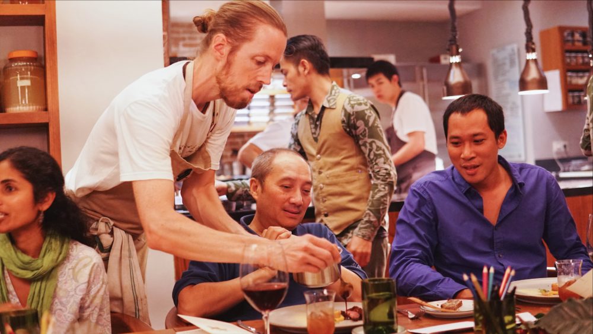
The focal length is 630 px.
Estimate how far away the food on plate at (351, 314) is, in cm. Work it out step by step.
Edge pixels: (341, 313), (362, 313)
Actual span across the line of sight ≈ 5.1 cm
Span in pixels = 362 − 341 = 21 px
Depth = focal length × actual span ÷ span in pixels = 630 × 5.1 ÷ 21 = 153.0 cm
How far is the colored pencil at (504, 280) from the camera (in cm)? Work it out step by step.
Edge pixels: (510, 267), (500, 297)
Actual span across the line of sight ≈ 6.6 cm
Span in pixels = √((510 − 500)² + (297 − 267)²) = 32 px
Depth = focal length × actual span ÷ span in pixels = 630 × 6.6 ÷ 32 = 129.9 cm
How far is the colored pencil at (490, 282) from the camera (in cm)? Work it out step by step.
Edge pixels: (491, 266), (489, 298)
Actual span across the line of sight ≈ 6.3 cm
Span in pixels = √((491 − 489)² + (298 − 266)²) = 32 px
Depth = focal length × actual span ÷ span in pixels = 630 × 6.3 ÷ 32 = 124.0 cm
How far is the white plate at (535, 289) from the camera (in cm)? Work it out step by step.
Edge pixels: (510, 289), (557, 285)
Actual span across the line of sight ≈ 12.8 cm
Span in pixels = √((557 − 510)² + (289 − 285)²) = 47 px
Depth = focal length × actual span ÷ span in pixels = 630 × 12.8 ÷ 47 = 171.6 cm
